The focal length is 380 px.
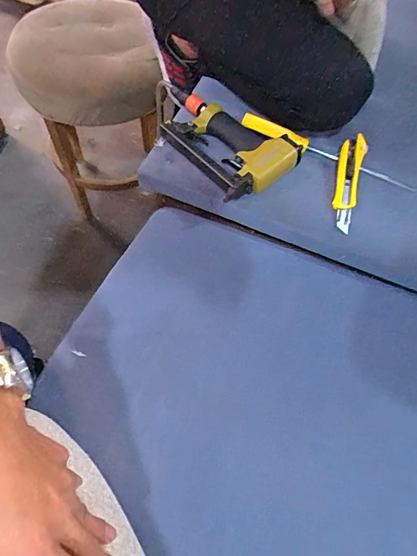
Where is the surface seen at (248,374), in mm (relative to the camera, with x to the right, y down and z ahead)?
(54, 132, 516)

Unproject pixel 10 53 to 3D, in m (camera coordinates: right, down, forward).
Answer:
(-0.564, -0.639, 1.075)

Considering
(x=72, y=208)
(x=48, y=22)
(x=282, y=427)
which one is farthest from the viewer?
(x=72, y=208)

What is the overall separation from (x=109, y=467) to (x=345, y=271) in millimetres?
415

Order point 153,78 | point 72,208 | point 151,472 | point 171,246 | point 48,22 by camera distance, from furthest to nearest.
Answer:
point 72,208 > point 48,22 > point 153,78 > point 171,246 > point 151,472

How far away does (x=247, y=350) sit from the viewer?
530 mm

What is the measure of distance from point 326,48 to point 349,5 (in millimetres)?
70

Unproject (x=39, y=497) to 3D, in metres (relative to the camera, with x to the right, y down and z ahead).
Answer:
(-0.109, 0.141, 0.243)

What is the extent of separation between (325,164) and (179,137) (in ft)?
0.782

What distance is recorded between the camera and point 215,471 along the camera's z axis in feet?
1.484

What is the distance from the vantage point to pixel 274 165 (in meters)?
0.557

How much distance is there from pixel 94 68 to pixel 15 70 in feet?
0.722

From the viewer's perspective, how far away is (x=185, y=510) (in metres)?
0.424

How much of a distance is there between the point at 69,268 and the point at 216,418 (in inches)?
46.45

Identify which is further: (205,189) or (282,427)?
(205,189)

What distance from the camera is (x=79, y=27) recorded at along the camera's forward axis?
41.78 inches

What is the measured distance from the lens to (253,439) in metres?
0.475

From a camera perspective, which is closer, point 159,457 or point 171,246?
point 159,457

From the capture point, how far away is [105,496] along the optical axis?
399 mm

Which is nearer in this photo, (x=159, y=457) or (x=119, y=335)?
(x=159, y=457)

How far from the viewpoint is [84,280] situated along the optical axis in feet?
4.898

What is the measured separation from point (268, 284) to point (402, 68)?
20.01 inches

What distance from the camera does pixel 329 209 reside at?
1.857 feet
